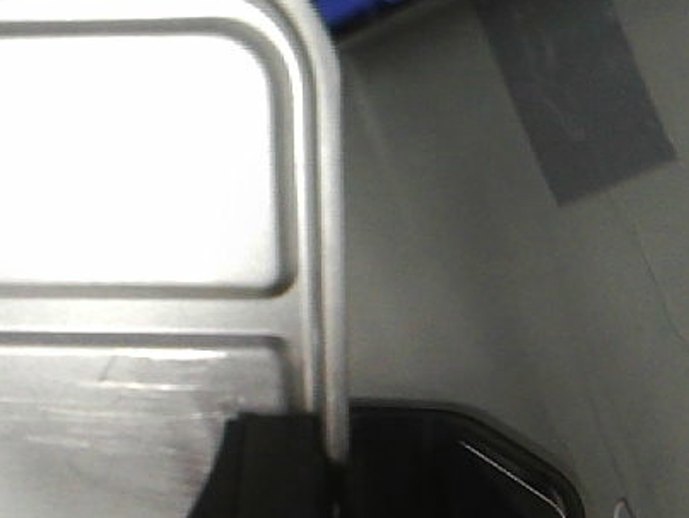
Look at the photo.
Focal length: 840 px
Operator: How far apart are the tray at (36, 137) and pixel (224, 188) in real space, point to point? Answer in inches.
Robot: I'd say 1.1 in.
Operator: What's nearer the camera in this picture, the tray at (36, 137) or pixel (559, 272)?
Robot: Going with the tray at (36, 137).
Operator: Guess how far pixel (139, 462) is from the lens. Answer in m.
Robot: I'd say 0.136 m.
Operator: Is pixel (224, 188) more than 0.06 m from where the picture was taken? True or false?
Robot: True.
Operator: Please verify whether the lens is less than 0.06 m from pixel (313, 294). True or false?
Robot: False.
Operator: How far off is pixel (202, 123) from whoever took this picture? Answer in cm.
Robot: It's 12.1 cm away.
